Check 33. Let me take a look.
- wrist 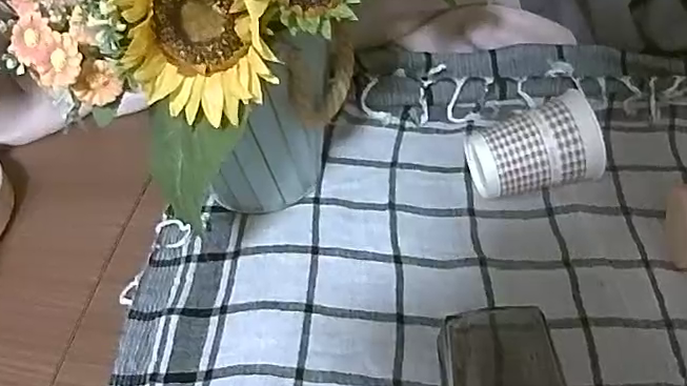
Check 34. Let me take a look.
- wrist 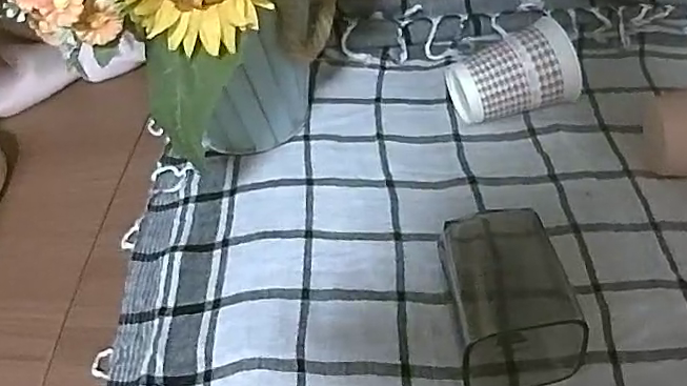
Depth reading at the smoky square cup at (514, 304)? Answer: The camera is 32.1 cm from the smoky square cup at (514, 304).
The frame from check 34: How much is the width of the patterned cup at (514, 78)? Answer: My estimate is 6.5 cm.
